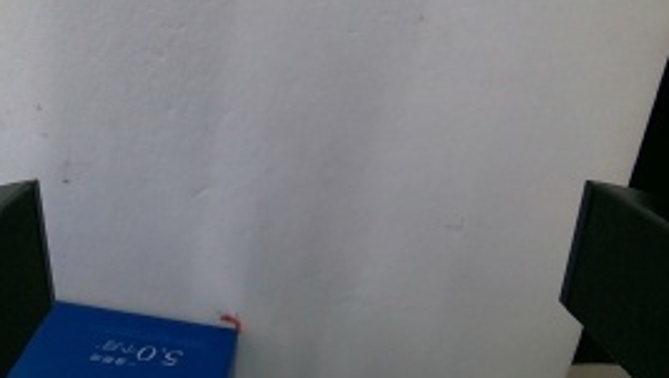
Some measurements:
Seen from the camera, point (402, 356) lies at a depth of 24.4 centimeters.
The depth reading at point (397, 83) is 21.0 centimeters.
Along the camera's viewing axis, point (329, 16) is 20.2 centimeters out.
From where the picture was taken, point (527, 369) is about 24.7 centimeters away.
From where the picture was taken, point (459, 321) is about 24.0 centimeters away.
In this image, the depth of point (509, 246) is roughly 23.1 centimeters.
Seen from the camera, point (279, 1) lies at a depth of 20.0 centimeters.
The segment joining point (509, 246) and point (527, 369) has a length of 5.8 centimeters.
